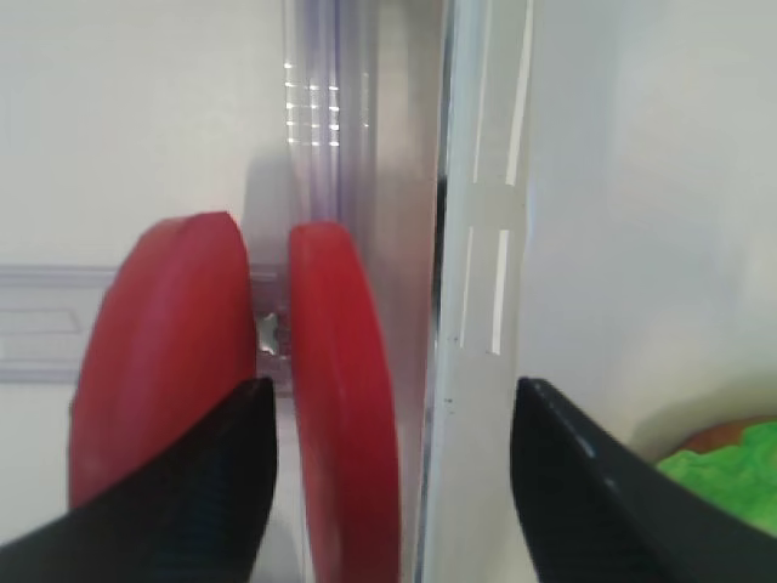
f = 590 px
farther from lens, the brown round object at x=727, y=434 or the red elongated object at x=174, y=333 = brown round object
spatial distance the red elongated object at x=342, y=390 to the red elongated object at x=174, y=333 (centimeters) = 3
